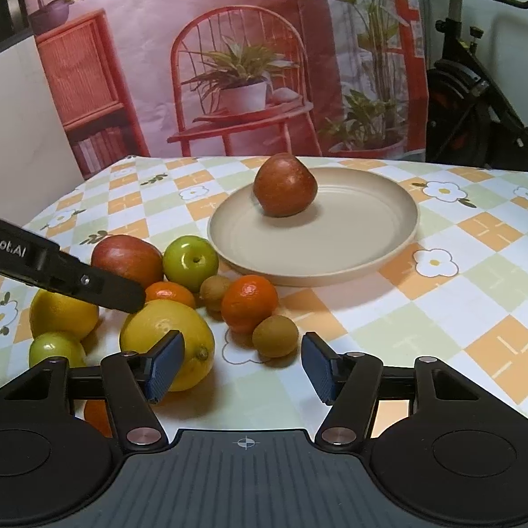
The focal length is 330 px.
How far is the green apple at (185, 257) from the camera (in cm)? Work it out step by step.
Real size ≈ 4.0 cm
Endpoints: (171, 243), (206, 278)
Size in the image = √((206 - 171)² + (278 - 243)²) = 49 px
Depth = focal length × real size / size in the image = 330 × 4.0 / 49 = 26.9 cm
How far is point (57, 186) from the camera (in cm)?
111.9
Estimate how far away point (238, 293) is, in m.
0.215
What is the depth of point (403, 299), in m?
0.220
